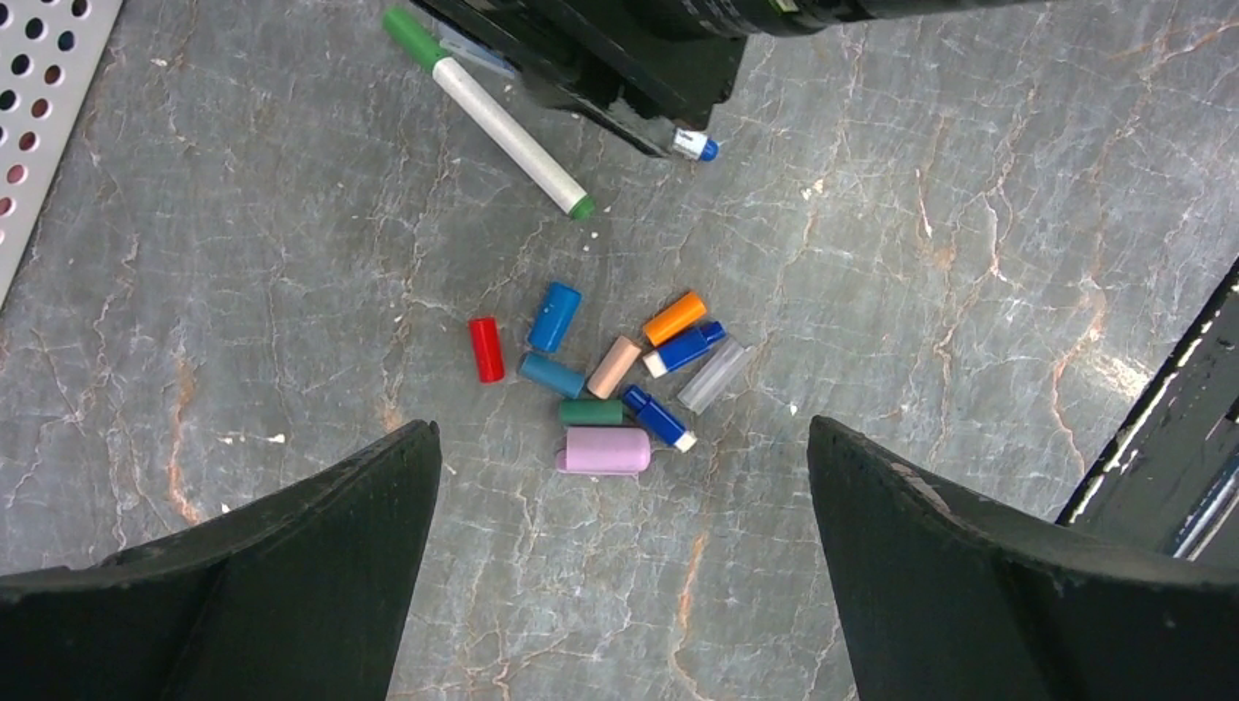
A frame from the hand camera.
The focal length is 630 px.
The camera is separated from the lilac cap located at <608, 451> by 29.7 cm.
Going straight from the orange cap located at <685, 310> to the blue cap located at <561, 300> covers 5.9 cm.
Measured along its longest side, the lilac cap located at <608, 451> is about 3.9 cm.
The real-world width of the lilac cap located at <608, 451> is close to 2.2 cm.
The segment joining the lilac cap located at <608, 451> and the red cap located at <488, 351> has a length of 7.4 cm.
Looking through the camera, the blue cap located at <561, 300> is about 29.3 cm away.
